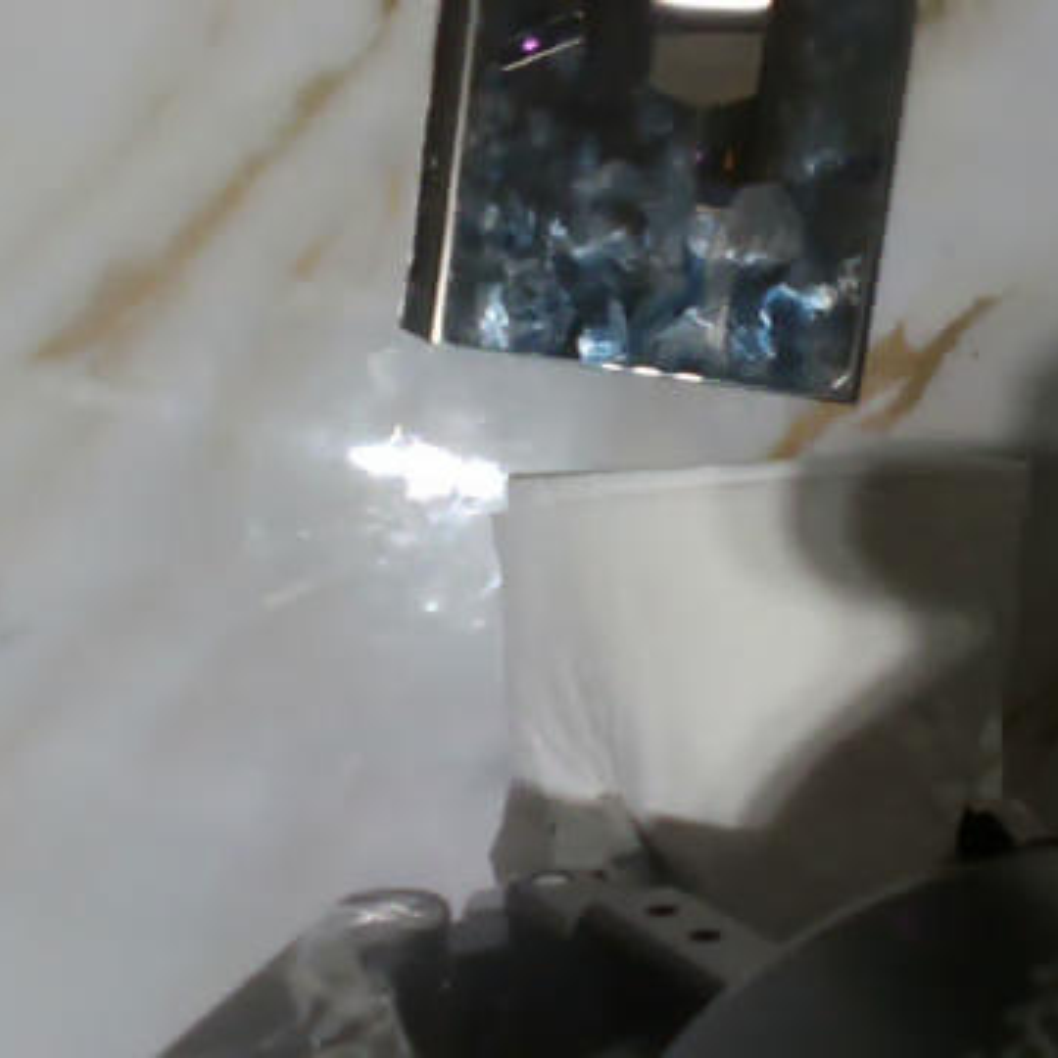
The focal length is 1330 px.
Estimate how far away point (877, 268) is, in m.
0.29
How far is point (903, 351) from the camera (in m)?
0.29
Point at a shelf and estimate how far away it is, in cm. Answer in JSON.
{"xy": [653, 192], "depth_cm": 28.8}
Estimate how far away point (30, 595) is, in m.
0.30
